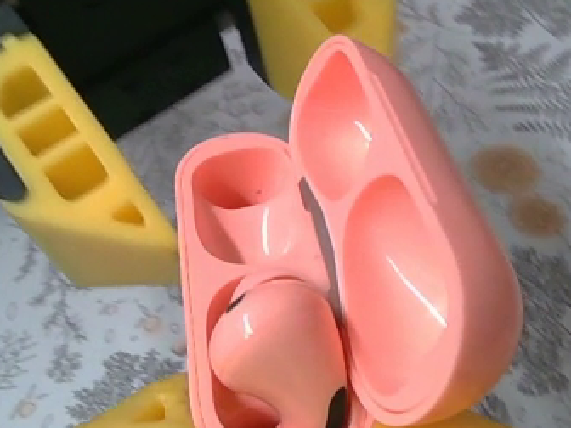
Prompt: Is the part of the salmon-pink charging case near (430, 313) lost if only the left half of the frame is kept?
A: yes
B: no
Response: A: yes

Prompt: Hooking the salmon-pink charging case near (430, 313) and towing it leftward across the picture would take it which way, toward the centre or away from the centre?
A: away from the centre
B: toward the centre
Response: B: toward the centre

